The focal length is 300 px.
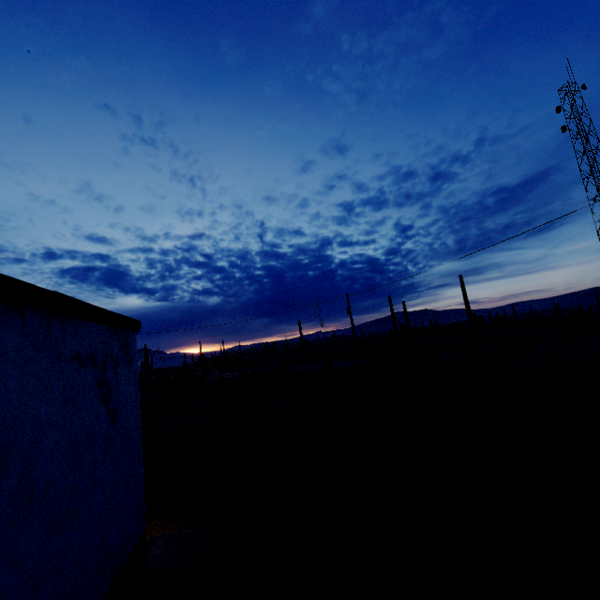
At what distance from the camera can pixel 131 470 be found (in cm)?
575

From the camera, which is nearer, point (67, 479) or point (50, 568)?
point (50, 568)

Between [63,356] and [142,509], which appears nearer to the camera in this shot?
[63,356]

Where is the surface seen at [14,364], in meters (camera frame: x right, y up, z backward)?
(-3.03, -0.68, -3.18)

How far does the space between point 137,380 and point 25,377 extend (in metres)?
3.37

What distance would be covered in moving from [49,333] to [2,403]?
105 cm

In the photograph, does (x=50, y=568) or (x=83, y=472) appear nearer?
(x=50, y=568)

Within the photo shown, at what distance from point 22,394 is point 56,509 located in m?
1.52

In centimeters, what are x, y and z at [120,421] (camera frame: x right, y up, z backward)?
(-330, -223, -551)

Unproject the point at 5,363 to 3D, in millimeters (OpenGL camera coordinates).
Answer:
(-3010, -646, -3062)

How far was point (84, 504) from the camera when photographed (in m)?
4.14

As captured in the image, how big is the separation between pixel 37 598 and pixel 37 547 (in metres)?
0.48

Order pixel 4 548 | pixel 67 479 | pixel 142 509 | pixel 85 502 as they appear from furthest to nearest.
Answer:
1. pixel 142 509
2. pixel 85 502
3. pixel 67 479
4. pixel 4 548

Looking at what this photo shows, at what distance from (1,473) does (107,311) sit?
9.40 feet

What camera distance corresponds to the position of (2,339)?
120 inches

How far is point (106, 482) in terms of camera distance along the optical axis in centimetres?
478

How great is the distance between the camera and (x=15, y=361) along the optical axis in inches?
126

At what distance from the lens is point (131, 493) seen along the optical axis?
564 cm

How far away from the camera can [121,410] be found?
5598mm

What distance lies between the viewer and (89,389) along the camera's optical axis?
4.59 metres

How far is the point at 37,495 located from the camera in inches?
130

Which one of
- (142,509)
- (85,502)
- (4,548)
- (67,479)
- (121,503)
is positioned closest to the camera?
(4,548)

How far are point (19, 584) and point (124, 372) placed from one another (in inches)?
132
